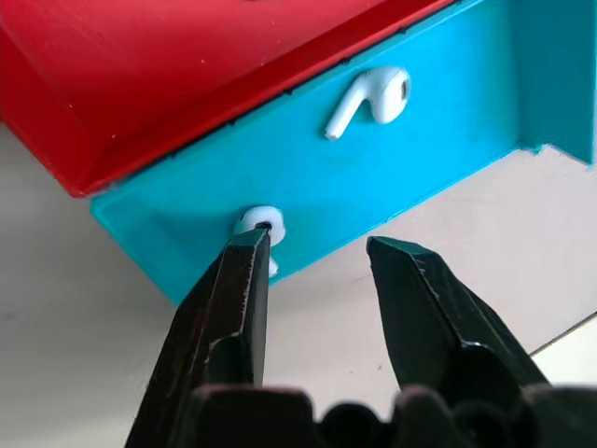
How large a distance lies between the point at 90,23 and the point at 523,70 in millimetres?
136

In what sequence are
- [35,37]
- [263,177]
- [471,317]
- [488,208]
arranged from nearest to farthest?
1. [471,317]
2. [35,37]
3. [263,177]
4. [488,208]

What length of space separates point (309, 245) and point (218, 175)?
0.043 m

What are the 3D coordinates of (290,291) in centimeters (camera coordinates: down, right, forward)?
(2.7, -0.1, 14.5)

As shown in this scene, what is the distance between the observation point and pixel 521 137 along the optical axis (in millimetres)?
143

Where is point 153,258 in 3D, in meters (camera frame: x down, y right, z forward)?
(0.011, -0.044, 0.116)

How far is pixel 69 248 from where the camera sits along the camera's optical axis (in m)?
0.114

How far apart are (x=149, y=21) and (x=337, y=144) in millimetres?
65

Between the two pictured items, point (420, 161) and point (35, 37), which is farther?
point (420, 161)

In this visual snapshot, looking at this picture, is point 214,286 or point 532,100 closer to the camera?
point 214,286

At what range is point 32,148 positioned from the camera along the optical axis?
0.081m

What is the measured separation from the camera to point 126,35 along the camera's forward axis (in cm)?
9.6

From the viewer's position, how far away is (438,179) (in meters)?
0.143

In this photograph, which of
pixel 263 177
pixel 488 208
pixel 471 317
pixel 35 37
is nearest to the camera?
pixel 471 317

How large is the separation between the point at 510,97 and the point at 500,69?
0.012m

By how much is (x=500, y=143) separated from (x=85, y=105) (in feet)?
0.474

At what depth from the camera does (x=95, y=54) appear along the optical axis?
0.316ft

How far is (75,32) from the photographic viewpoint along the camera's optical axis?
93mm

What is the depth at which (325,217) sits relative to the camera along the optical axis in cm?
13.5

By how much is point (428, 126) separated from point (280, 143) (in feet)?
0.179

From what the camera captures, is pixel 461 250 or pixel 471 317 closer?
pixel 471 317

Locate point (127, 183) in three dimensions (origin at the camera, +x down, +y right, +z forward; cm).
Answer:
(-1.0, -4.0, 8.9)

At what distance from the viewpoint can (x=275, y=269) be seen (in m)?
0.136
